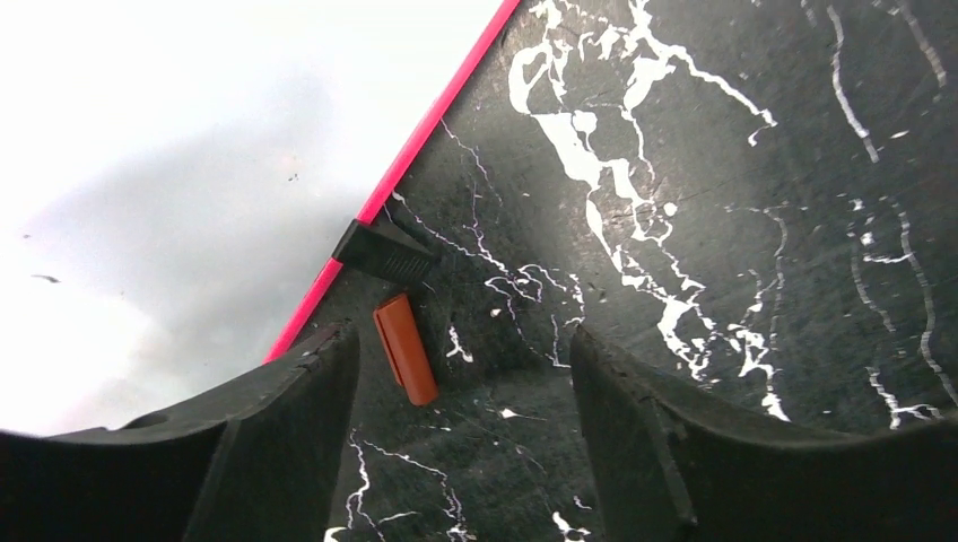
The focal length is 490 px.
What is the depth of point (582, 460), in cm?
19.9
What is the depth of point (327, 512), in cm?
12.0
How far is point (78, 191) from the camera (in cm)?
17.0
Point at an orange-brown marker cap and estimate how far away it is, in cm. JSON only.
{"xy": [405, 348], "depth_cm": 17.6}
